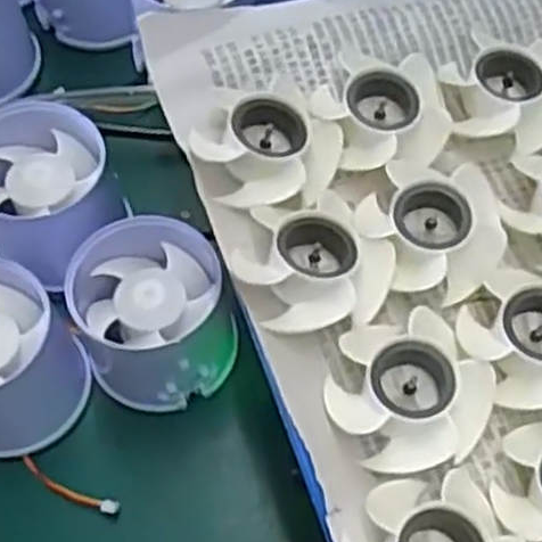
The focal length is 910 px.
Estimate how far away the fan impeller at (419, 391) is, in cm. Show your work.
Opposite edges: (323, 391), (495, 391)
Actual span ≈ 4.7 cm
Span in pixels = 495 − 323 = 172 px
Distance from the camera = focal length × actual span ÷ span in pixels = 910 × 4.7 ÷ 172 = 24.9 cm
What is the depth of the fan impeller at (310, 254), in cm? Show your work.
Opposite edges: (227, 263), (396, 263)
Actual span ≈ 4.8 cm
Span in pixels = 396 − 227 = 169 px
Distance from the camera = focal length × actual span ÷ span in pixels = 910 × 4.8 ÷ 169 = 25.8 cm
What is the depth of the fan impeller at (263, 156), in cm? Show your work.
Opposite edges: (185, 150), (343, 150)
Actual span ≈ 4.8 cm
Span in pixels = 343 − 185 = 158 px
Distance from the camera = focal length × actual span ÷ span in pixels = 910 × 4.8 ÷ 158 = 27.6 cm
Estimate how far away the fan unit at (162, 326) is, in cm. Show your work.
Opposite edges: (150, 214), (150, 413)
Actual span ≈ 7.2 cm
Span in pixels = 413 − 214 = 199 px
Distance from the camera = focal length × actual span ÷ span in pixels = 910 × 7.2 ÷ 199 = 32.9 cm
